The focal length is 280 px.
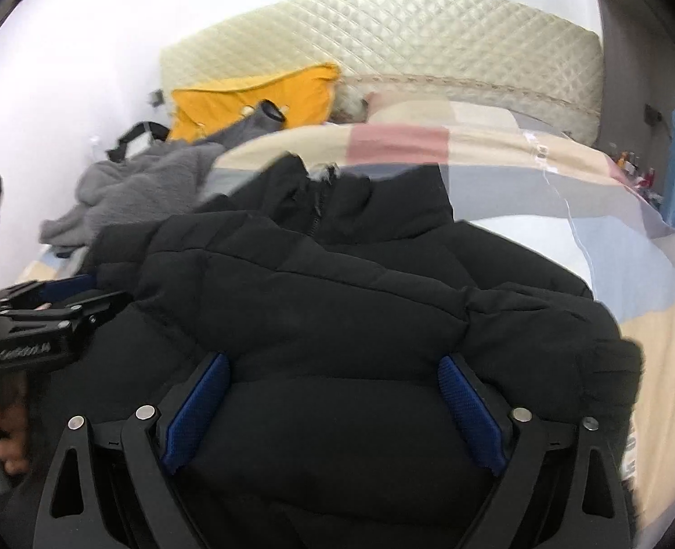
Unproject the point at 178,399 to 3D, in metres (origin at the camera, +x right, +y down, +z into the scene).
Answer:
(-0.052, 0.041, 0.074)

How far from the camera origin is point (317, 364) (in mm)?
107

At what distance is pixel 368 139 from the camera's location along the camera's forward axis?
17.66 inches

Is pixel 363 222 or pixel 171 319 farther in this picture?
pixel 363 222

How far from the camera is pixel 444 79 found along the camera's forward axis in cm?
64.5

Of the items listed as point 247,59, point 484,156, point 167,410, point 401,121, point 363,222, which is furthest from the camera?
point 247,59

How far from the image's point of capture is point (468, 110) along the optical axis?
1.756 ft

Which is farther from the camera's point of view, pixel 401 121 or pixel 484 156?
pixel 401 121

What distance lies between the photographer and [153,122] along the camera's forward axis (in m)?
1.02

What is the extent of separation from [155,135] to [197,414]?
141.1 cm

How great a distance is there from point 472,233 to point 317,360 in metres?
0.16

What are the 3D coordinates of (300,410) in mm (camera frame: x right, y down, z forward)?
(-13, 49, 91)

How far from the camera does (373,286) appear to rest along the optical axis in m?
0.12

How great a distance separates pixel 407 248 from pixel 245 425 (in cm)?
15.4

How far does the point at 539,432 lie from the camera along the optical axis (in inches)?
2.19

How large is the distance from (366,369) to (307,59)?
0.94 meters

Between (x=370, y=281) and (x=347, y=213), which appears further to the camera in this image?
(x=347, y=213)

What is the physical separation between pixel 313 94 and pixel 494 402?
31.40 inches

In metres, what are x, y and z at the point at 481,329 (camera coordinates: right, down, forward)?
(0.063, 0.023, 0.107)

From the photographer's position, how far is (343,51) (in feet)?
2.16

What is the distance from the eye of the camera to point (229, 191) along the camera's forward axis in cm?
43.5

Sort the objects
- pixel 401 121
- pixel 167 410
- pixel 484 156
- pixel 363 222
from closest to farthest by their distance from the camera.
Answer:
pixel 167 410 → pixel 363 222 → pixel 484 156 → pixel 401 121

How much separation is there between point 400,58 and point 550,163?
1.819 ft
